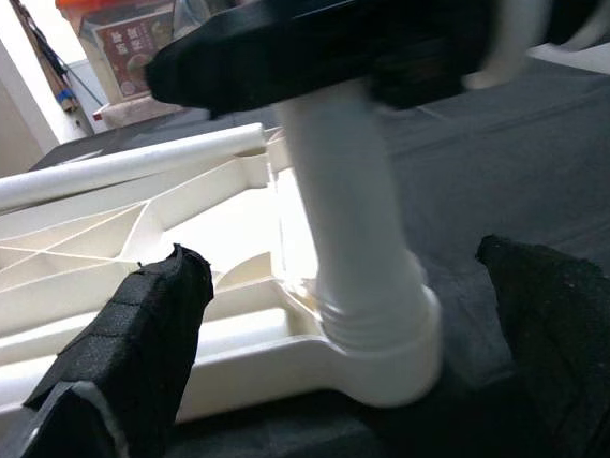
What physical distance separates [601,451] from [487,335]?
14.6 centimetres

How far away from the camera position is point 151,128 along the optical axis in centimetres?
76.8

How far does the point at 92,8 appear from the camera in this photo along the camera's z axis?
1.063m

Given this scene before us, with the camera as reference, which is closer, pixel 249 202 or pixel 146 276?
pixel 146 276

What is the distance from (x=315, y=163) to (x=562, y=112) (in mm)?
379

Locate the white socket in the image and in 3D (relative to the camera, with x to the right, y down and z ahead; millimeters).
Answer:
(381, 329), at (31, 41, 176)

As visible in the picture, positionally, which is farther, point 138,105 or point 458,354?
point 138,105

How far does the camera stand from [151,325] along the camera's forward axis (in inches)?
2.98

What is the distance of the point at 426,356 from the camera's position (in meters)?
0.183

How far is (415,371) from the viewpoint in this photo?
0.182m

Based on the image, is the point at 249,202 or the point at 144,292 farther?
the point at 249,202

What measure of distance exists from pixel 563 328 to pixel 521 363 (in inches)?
0.73

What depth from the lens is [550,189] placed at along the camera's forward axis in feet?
0.988

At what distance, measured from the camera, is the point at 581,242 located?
24.5cm

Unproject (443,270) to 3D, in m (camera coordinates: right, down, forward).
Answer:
(0.081, 0.025, 0.252)

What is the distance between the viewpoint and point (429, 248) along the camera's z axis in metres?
0.276

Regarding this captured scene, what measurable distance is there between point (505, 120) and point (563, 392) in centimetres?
40.9

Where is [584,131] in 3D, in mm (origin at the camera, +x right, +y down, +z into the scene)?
(242, -85, 366)
